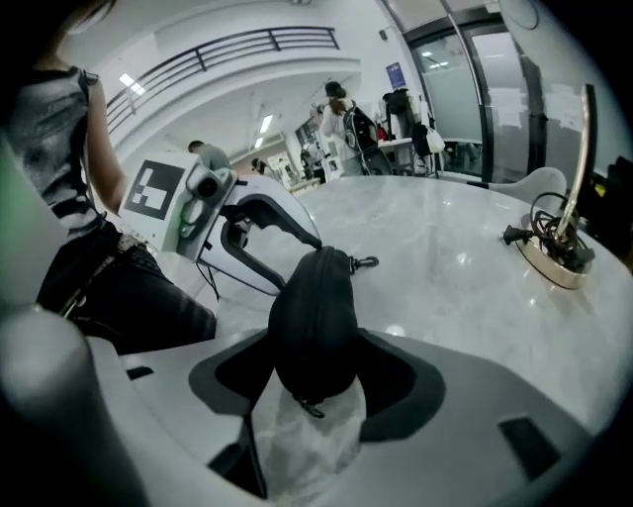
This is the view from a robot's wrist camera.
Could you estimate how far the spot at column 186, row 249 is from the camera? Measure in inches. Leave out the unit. 4.8
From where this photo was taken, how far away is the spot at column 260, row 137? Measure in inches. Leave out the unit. 158.8
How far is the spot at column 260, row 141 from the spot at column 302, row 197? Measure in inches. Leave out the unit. 217.4
